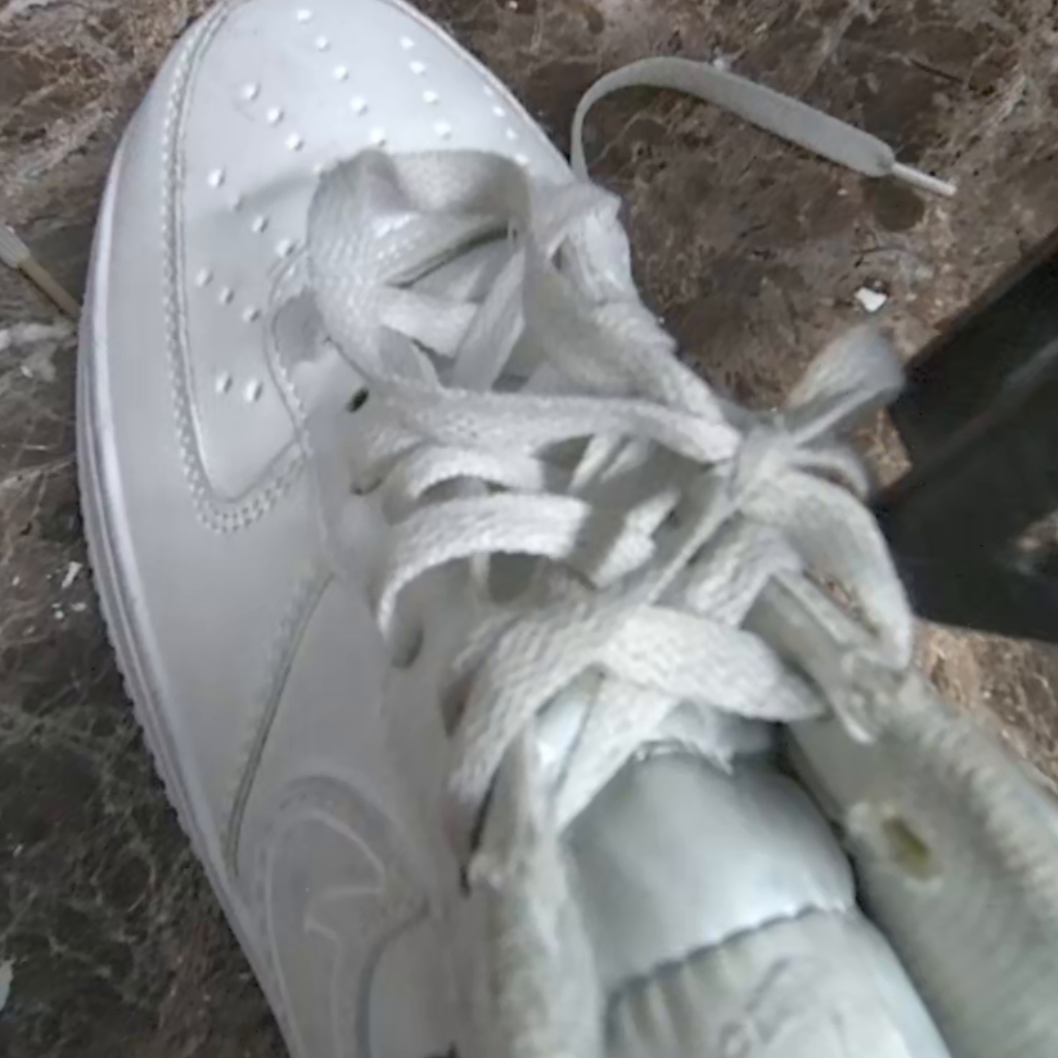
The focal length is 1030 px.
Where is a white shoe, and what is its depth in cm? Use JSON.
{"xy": [513, 630], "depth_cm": 9.2}
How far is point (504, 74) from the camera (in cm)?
25.5
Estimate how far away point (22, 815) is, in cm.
17.6
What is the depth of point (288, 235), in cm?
15.6
